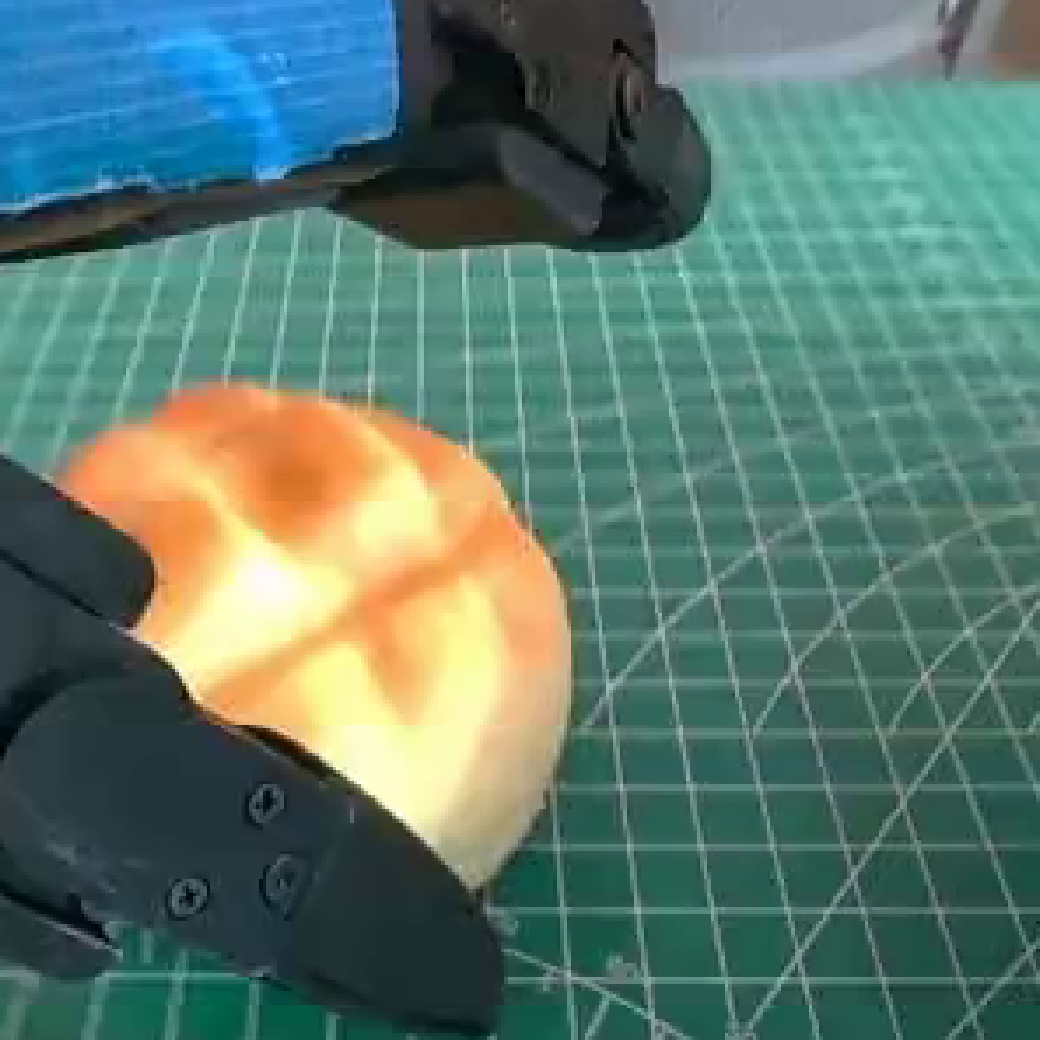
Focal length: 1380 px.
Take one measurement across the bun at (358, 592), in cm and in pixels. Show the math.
Actual size ≈ 7.0 cm
Edges: (111, 427), (565, 731)
Size in the image = √((565 − 111)² + (731 − 427)²) = 546 px
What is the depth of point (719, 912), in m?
0.176
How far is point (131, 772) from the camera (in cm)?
9.2
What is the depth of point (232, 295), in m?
0.300
